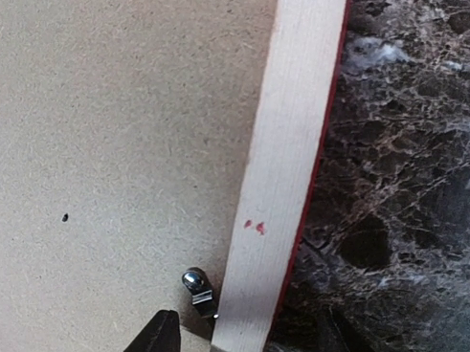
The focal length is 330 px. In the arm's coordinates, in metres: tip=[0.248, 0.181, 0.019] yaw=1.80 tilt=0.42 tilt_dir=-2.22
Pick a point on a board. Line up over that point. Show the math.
Board: pixel (311, 6)
Spot straight below the gripper: (248, 325)
Gap right in the image ≈ 0.019 m
Gap up in the image ≈ 0.089 m
Image right, in the arm's axes = (cos(yaw), sin(yaw)) = (cos(1.80), sin(1.80)) = (-0.227, 0.974)
Image up, in the arm's axes = (-sin(yaw), cos(yaw)) = (-0.974, -0.227)
Move = gap right × image right + gap up × image up = 0.019 × (-0.227, 0.974) + 0.089 × (-0.974, -0.227) = (-0.091, -0.002) m
Goal = tip + move = (0.248, 0.181) + (-0.091, -0.002) = (0.157, 0.179) m
Length of the move = √((-0.091)² + (-0.002)²) = 0.091 m
Lined up before the move (within 0.02 m)? 0.091 ≥ 0.02, so no
